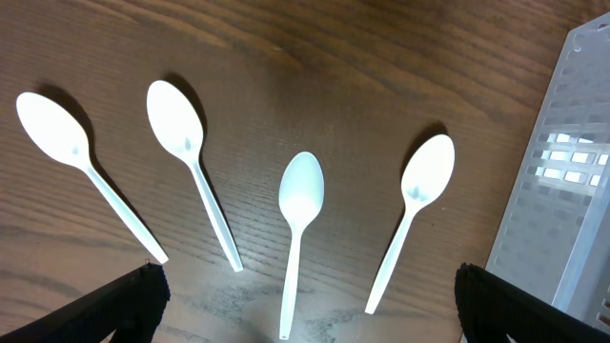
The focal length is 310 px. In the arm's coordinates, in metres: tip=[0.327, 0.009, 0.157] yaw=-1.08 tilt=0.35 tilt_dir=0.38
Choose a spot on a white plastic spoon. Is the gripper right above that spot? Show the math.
White plastic spoon: pixel (301, 187)
Going straight down, the gripper lands at: (298, 192)
Gap right in the image ≈ 0.002 m
Gap up in the image ≈ 0.004 m
Image right, in the arm's axes = (cos(yaw), sin(yaw)) = (cos(-1.08), sin(-1.08)) = (0.471, -0.882)
Image up, in the arm's axes = (-sin(yaw), cos(yaw)) = (0.882, 0.471)
Move = gap right · image right + gap up · image up = 0.002 · (0.471, -0.882) + 0.004 · (0.882, 0.471) = (0.004, 0.000) m
Goal = tip + move = (0.327, 0.009) + (0.004, 0.000) = (0.331, 0.009) m
Distance to move = √(0.004² + 0.000²) = 0.004 m
Lined up (within 0.02 m)? 0.004 < 0.02, so yes
